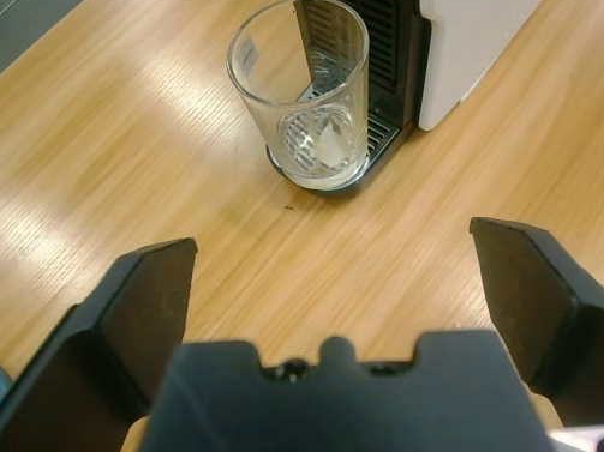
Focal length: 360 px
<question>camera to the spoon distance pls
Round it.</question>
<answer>No spoon in this image.</answer>
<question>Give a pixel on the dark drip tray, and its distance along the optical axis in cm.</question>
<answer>column 380, row 136, 26 centimetres</answer>
